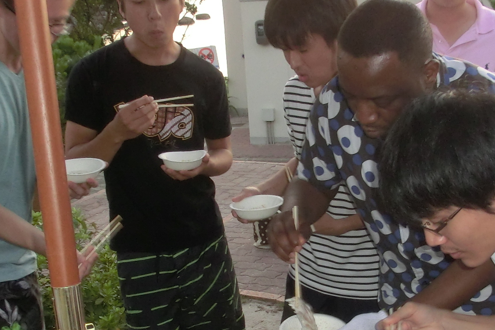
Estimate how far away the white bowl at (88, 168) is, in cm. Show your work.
Endpoints: (65, 167), (107, 164)
Physical size ≈ 10.9 cm
Apparent size = √((107 − 65)² + (167 − 164)²) = 42 px
Focal length ≈ 820 px
Distance from the camera = focal length × physical size ÷ apparent size = 820 × 10.9 ÷ 42 = 212.8 cm
